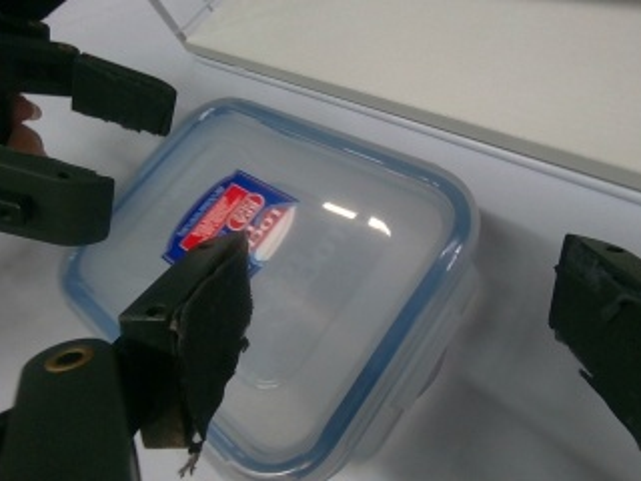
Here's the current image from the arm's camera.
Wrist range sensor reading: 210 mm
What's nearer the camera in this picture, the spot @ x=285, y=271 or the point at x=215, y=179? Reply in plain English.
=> The spot @ x=285, y=271.
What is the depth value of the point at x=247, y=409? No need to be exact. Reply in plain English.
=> Roughly 10 centimeters.
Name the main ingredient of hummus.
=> Chickpeas
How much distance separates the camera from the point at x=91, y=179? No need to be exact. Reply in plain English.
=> Approximately 13 centimeters.
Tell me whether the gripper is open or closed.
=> The gripper is open.
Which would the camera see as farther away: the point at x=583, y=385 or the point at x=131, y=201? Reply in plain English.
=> The point at x=131, y=201 is the farther one.
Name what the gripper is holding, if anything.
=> The gripper doesn't appear to be holding anything.
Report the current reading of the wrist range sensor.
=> The wrist range sensor reads 210 mm.
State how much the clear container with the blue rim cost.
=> I can't tell from the photo what the container cost.
